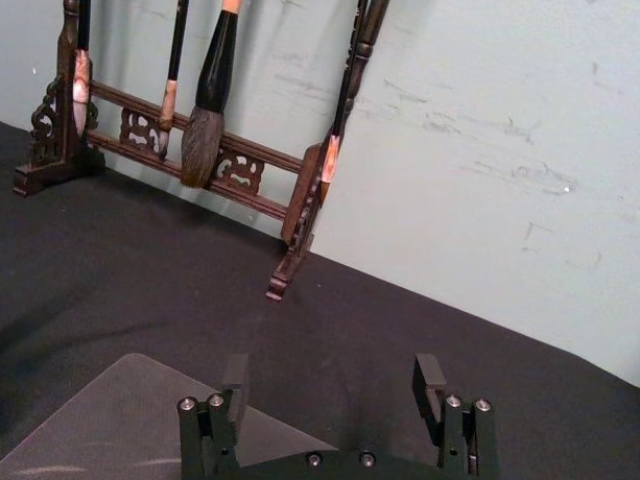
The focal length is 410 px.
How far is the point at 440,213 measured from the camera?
0.379m

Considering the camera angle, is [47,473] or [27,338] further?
[27,338]

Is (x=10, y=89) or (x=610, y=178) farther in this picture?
(x=10, y=89)

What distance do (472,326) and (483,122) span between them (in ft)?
0.612

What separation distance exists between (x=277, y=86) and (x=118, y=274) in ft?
0.701

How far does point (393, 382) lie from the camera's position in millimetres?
299

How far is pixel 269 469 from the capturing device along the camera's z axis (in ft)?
0.348

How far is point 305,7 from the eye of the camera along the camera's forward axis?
13.53 inches

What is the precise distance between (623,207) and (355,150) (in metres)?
0.226

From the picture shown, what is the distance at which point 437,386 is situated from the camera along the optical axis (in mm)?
148

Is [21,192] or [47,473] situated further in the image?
[21,192]

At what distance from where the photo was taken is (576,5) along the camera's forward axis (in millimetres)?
295

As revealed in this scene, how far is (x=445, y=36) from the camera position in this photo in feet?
1.061

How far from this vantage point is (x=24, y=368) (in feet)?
0.739

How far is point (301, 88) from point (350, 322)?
0.698 feet

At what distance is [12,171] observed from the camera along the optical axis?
0.390 m

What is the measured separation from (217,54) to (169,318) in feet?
0.646

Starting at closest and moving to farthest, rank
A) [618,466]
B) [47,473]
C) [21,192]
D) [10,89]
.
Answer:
[47,473] → [618,466] → [21,192] → [10,89]

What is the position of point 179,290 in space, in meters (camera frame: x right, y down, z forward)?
(-0.110, 0.039, 0.318)

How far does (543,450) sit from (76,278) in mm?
354

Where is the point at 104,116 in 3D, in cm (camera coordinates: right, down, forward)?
(-22.9, -13.2, 43.0)

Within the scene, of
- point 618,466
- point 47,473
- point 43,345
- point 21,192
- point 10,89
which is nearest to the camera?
point 47,473

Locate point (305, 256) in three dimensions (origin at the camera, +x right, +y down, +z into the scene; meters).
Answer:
(-0.015, 0.016, 0.416)
